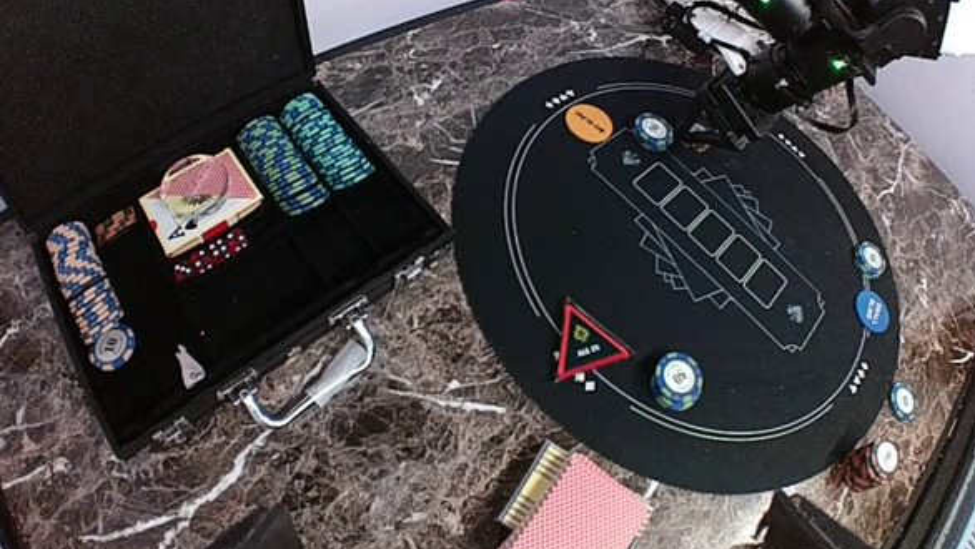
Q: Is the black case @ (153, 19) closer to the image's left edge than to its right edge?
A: Yes.
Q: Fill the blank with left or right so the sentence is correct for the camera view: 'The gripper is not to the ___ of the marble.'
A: Left.
